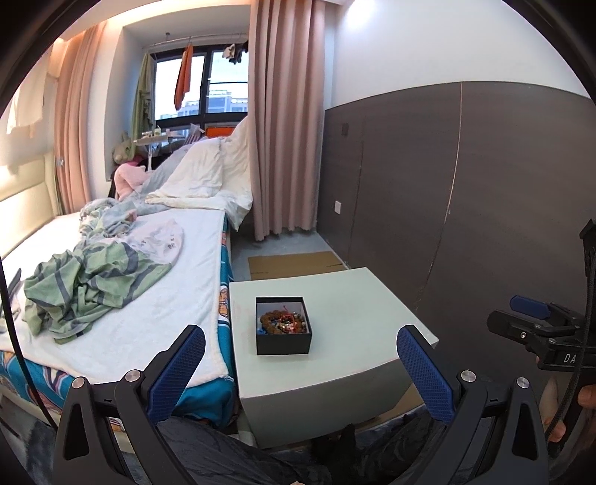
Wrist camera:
Q1. Which is the more faraway one, point <215, 324> or point <252, 129>?
A) point <215, 324>
B) point <252, 129>
A1. B

Q2. At what distance from the camera does point <212, 108> appear?
A) 2.26 meters
B) 3.40 meters
A2. A

Q3. How far is point <331, 281> located from point <215, 324>?
A) 0.36 meters
B) 0.65 meters
A3. A

Q4. Please estimate how far point <346, 155> lies from point <446, 310>.
A) 0.50 meters
B) 1.23 meters
C) 0.78 meters
A4. B

Q5. What's the 3D distance point <177, 202> to point <252, 129>?
A) 0.27 meters
B) 0.78 meters
C) 0.46 meters
A5. B

Q6. distance camera point <346, 155>
A) 0.91 meters
B) 1.51 meters
A6. B

Q7. depth from camera for point <177, 202>
A) 1.31 meters
B) 0.77 meters
C) 2.21 meters
D) 3.75 meters
A7. A

Q8. Depth reading at point <446, 310>?
A) 0.25 meters
B) 0.80 meters
C) 0.54 meters
D) 0.37 meters
A8. B

